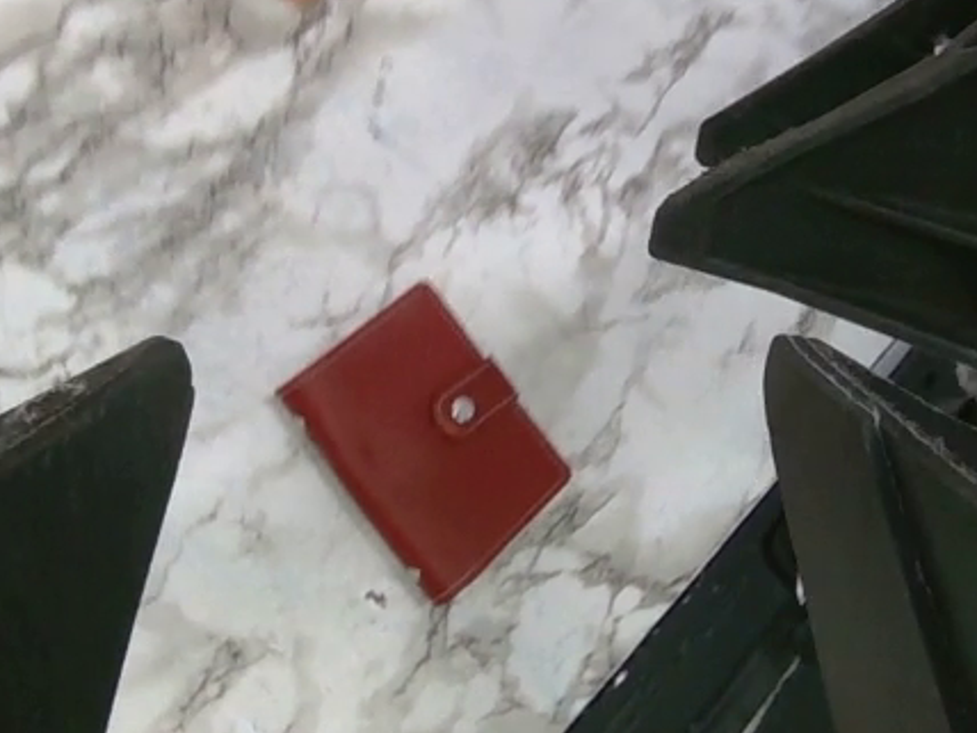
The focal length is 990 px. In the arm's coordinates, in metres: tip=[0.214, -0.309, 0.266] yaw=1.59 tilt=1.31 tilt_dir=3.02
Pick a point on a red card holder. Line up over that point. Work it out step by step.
Red card holder: at (450, 466)
Spot straight below the gripper: (177, 529)
Error right in the image ≈ 0.098 m
Error up in the image ≈ 0.027 m
Image right, in the arm's axes = (cos(yaw), sin(yaw)) = (cos(1.59), sin(1.59)) = (-0.019, 1.000)
Image up, in the arm's axes = (-sin(yaw), cos(yaw)) = (-1.000, -0.019)
Move = error right * image right + error up * image up = 0.098 * (-0.019, 1.000) + 0.027 * (-1.000, -0.019) = (-0.029, 0.097) m
New position = tip + move = (0.214, -0.309) + (-0.029, 0.097) = (0.185, -0.212) m
Length of the move = sqrt((-0.029)^2 + 0.097^2) = 0.101 m
Lined up to begin with (within 0.02 m)? 0.101 >= 0.02, so no
